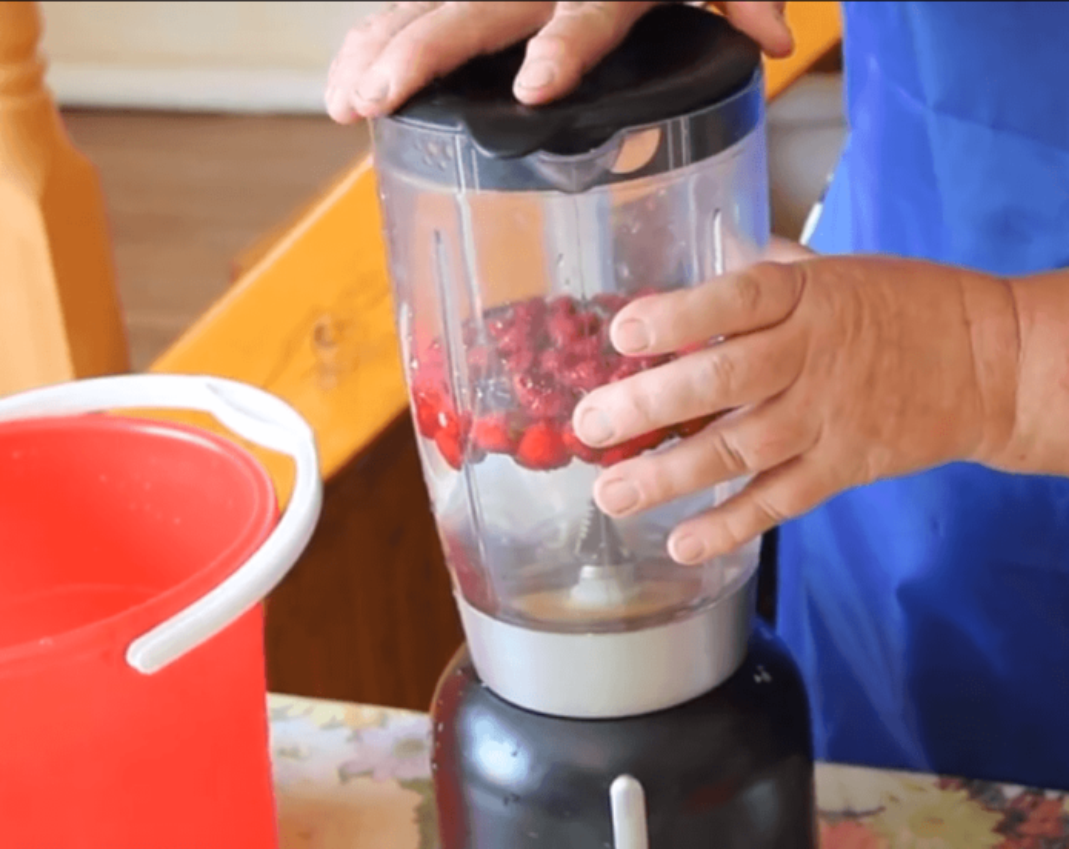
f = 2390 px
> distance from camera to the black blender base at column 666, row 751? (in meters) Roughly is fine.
About 0.87 m
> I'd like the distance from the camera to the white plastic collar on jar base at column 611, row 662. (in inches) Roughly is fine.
About 34 in
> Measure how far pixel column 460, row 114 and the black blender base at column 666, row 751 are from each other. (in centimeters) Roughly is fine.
About 24 cm
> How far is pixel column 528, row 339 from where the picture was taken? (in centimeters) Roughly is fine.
About 89 cm
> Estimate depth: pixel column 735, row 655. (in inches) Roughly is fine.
About 35 in
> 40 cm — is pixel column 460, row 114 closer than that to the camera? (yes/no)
No
